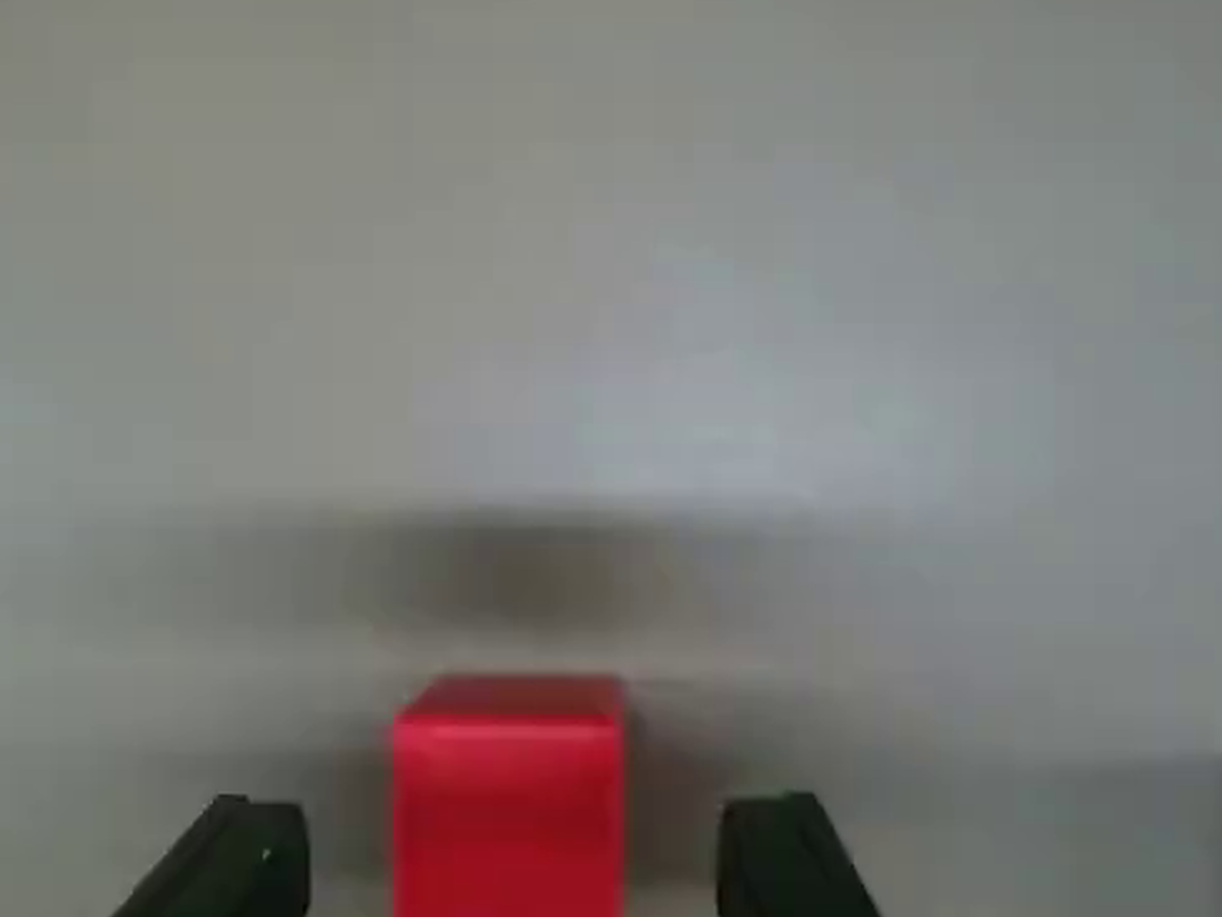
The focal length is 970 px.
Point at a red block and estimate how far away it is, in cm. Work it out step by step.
Position in the image: (509, 765)
Edges: (394, 809), (622, 809)
Span in pixels = 622 - 394 = 228 px
True span ~ 4.8 cm
Depth = focal length * true span / span in pixels = 970 * 4.8 / 228 = 20.4 cm
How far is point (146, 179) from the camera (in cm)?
25.3
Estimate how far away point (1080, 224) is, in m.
0.243
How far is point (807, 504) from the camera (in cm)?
24.7
